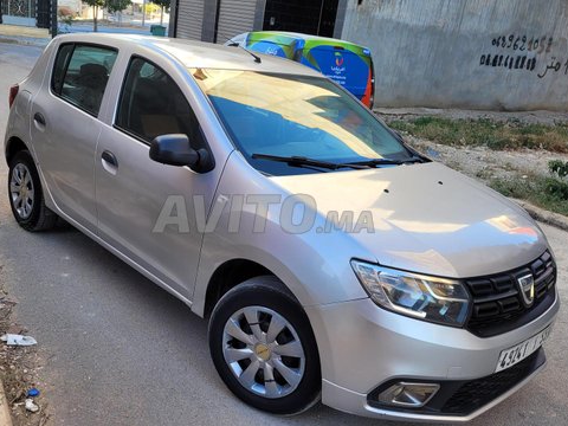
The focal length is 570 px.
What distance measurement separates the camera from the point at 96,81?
397cm

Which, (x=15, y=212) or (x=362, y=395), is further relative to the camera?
(x=15, y=212)

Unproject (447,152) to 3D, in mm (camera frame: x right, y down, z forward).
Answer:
(2926, -1090, 10328)

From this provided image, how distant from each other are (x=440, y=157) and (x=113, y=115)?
6871mm

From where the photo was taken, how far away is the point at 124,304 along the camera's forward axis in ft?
12.5

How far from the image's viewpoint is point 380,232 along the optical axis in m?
2.55

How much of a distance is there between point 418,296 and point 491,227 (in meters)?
0.72

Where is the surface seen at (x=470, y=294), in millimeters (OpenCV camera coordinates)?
(788, 343, 2449)

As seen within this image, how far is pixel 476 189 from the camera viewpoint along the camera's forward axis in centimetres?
341

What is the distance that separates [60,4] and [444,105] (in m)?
46.4

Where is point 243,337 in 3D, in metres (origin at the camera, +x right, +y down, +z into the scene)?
(-0.20, 0.62, 2.83)

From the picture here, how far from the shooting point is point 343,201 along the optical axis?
2.73 m

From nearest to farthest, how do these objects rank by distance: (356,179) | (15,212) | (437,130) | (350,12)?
(356,179)
(15,212)
(437,130)
(350,12)

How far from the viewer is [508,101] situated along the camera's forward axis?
1899 centimetres

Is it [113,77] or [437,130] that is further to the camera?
[437,130]

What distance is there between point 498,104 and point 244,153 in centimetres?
1760

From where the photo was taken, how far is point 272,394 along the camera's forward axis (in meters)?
2.79

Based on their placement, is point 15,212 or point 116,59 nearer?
point 116,59

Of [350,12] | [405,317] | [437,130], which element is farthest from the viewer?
[350,12]

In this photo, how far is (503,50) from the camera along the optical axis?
17.8 metres

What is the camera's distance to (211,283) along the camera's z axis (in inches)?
120

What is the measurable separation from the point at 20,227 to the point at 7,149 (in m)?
0.70

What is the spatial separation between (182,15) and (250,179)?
2010 cm
